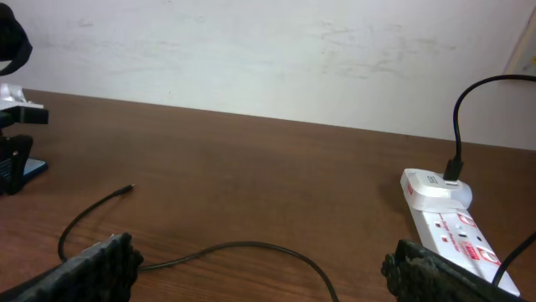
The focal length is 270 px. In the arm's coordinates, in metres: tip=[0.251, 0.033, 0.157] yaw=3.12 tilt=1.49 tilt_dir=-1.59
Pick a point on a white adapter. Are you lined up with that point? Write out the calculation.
White adapter: at (450, 235)
Going straight down, the gripper lands: below the picture
Offset right in the picture ≈ 0.211 m
Offset up in the picture ≈ 0.153 m
Picture right, in the arm's axes = (cos(yaw), sin(yaw)) = (cos(3.12), sin(3.12)) = (-1.000, 0.022)
Picture up, in the arm's axes = (-sin(yaw), cos(yaw)) = (-0.022, -1.000)
Move = offset right × picture right + offset up × picture up = 0.211 × (-1.000, 0.022) + 0.153 × (-0.022, -1.000) = (-0.214, -0.148) m
Target = tip + move = (0.251, 0.033) + (-0.214, -0.148) = (0.037, -0.115) m
Distance to move = √((-0.214)² + (-0.148)²) = 0.260 m
Lined up (within 0.02 m)? 0.260 ≥ 0.02, so no
